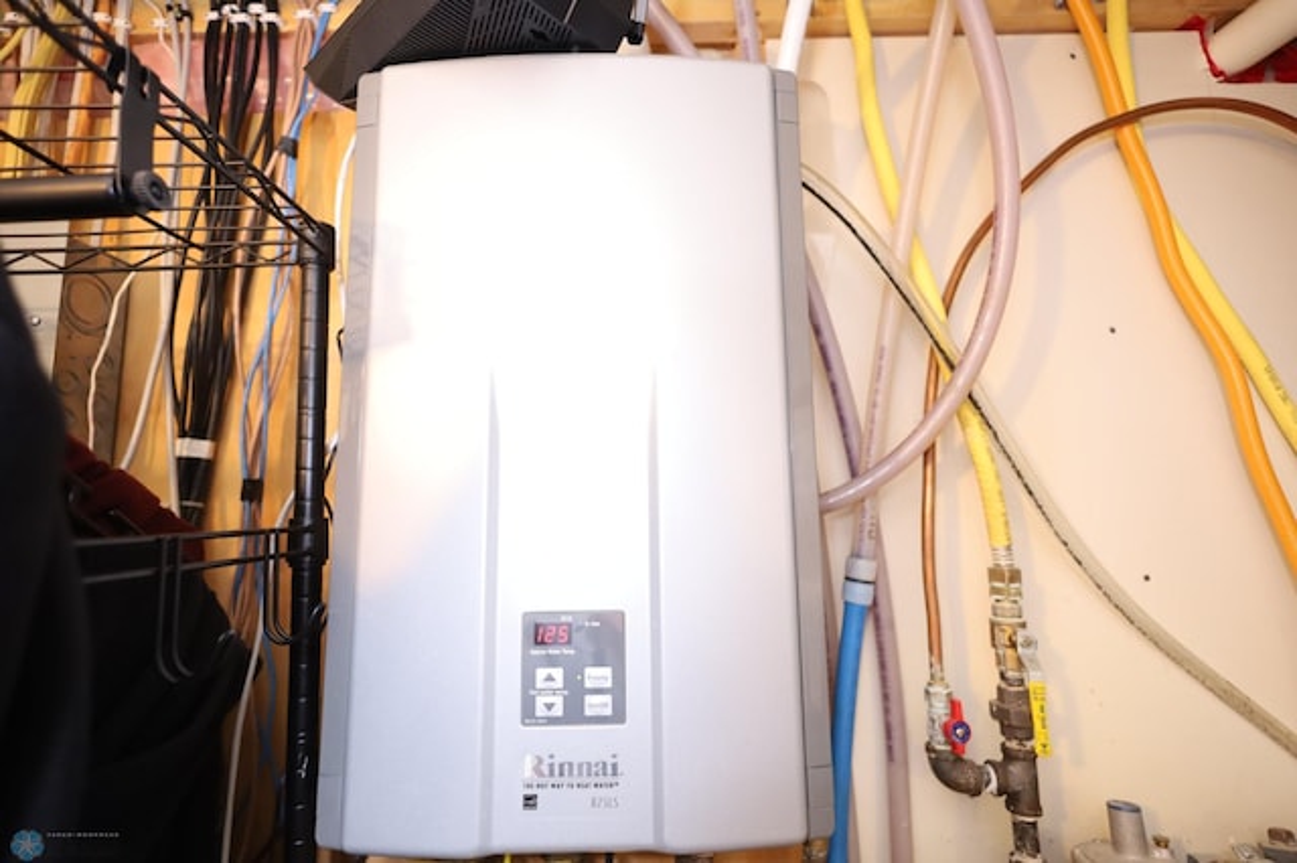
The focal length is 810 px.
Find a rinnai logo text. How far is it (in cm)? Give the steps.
Location: (570, 768)
Edge pixels: (523, 768), (621, 768)
Size in pixels = 621 - 523 = 98 px
True size ≈ 6.8 cm
Distance = focal length · true size / size in pixels = 810 · 6.8 / 98 = 56.2 cm
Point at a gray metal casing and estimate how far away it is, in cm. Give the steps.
Location: (578, 462)
Edge pixels: (572, 845), (578, 55)
Size in pixels = √((578 - 572)² + (845 - 55)²) = 790 px
True size ≈ 58.9 cm
Distance = focal length · true size / size in pixels = 810 · 58.9 / 790 = 60.4 cm
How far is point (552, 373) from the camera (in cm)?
61.2
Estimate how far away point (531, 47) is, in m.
0.660
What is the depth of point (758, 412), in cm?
61.5
